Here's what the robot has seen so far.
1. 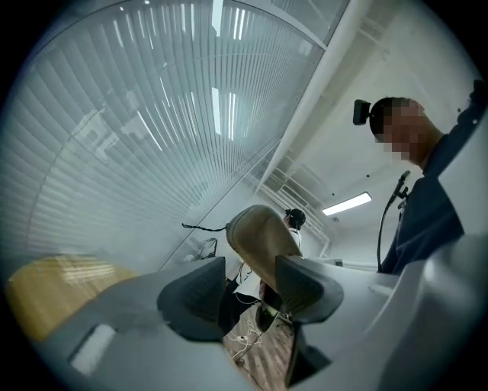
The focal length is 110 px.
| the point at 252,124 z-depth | 0.593 m |
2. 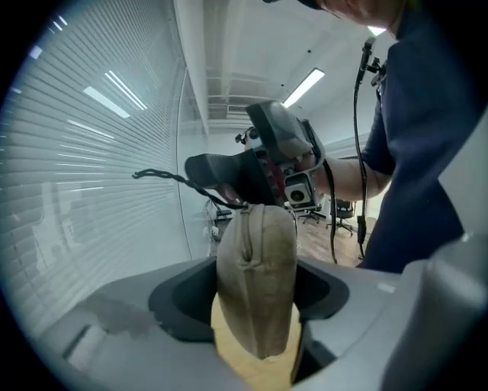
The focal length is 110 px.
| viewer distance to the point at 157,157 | 0.540 m |
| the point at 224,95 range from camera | 2.095 m |
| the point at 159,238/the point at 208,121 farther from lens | the point at 208,121 |
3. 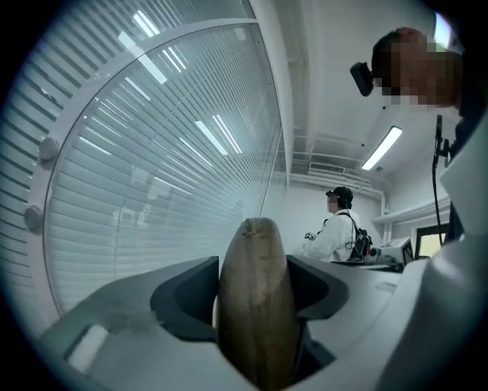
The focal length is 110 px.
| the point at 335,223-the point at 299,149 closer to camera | the point at 335,223 |
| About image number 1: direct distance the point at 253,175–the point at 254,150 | 0.629 m |
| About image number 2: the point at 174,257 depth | 0.640 m |
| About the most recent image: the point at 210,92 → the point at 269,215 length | 1.333 m |
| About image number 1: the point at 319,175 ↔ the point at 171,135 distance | 2.972 m |
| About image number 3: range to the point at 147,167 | 0.200 m |
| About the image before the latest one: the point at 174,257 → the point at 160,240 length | 0.209 m |
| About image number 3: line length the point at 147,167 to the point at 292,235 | 3.214 m |
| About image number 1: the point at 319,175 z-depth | 2.477 m |
